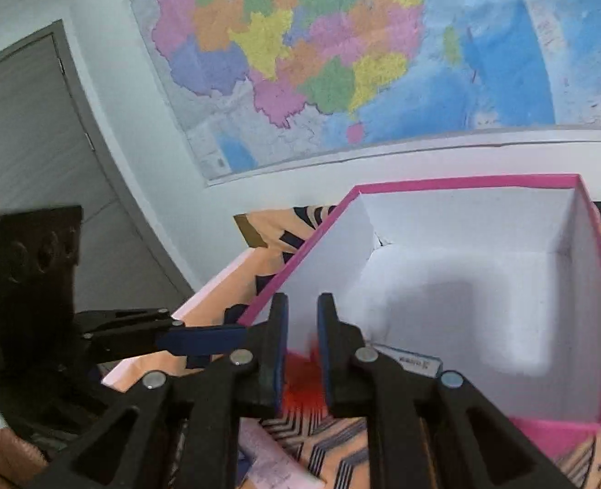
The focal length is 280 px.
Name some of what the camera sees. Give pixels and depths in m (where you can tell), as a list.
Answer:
- pink box (554,437)
- wall map (357,49): 0.288 m
- pale pink tube (279,471): 0.187 m

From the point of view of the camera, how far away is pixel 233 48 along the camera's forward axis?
0.399 m

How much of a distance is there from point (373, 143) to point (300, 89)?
0.138 m

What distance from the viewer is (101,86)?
35.23 inches

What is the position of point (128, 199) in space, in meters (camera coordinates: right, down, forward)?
(-0.868, -0.218, 1.220)

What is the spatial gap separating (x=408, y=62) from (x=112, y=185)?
1.386 meters

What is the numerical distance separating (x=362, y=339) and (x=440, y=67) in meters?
0.306

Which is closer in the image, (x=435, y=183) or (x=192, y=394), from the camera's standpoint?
(x=192, y=394)

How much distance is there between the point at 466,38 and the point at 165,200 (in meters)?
1.156

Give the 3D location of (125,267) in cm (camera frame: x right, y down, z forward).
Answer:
(-88.6, 12.7, 123.3)

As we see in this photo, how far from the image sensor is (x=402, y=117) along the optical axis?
316 mm

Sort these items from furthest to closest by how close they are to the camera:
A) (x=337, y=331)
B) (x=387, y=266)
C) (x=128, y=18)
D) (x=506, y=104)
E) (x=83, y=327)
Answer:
(x=128, y=18) → (x=387, y=266) → (x=506, y=104) → (x=83, y=327) → (x=337, y=331)

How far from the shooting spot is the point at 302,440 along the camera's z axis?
223 mm

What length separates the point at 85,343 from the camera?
4.76 inches

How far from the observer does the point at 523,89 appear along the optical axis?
0.634 feet

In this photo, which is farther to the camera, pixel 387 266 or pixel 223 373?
pixel 387 266

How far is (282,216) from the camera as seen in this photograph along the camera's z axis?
55.2cm

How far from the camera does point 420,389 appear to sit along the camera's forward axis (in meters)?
0.066
